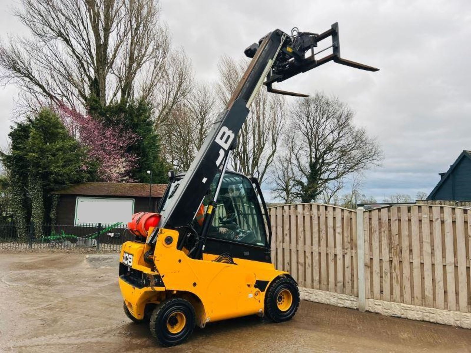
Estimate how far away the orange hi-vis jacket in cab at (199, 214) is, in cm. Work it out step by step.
Edge pixels: (203, 203), (198, 224)
True size ~ 29.1 cm
Apparent size = sqrt((203 - 198)**2 + (224 - 203)**2) = 22 px
Focal length ~ 320 px
Depth = focal length * true size / apparent size = 320 * 29.1 / 22 = 423.3 cm
